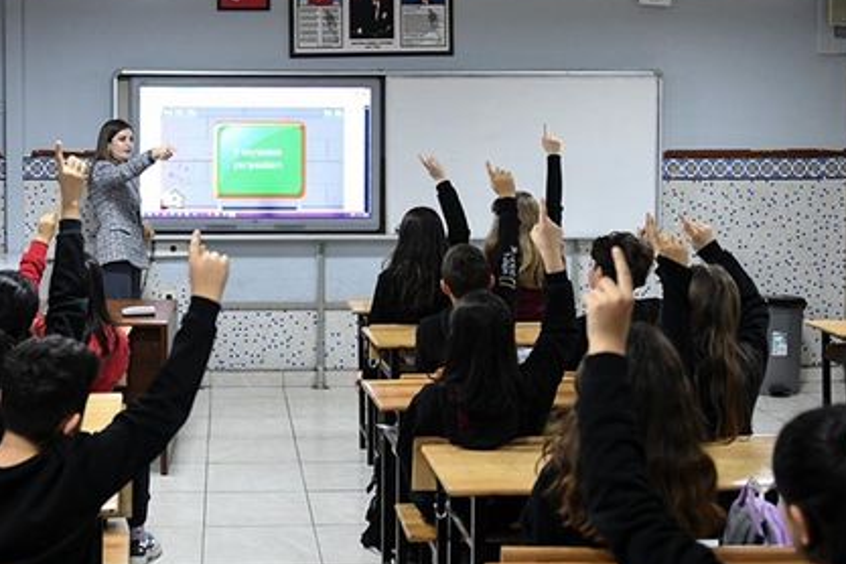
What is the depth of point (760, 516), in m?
2.855
